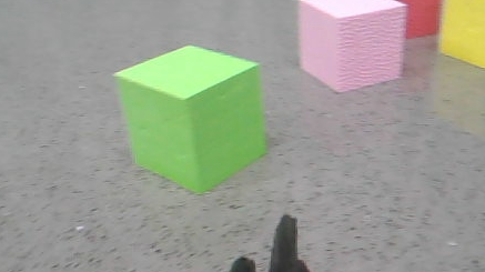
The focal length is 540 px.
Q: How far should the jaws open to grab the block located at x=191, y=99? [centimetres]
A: 8cm.
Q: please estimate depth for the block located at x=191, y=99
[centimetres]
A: 29cm.
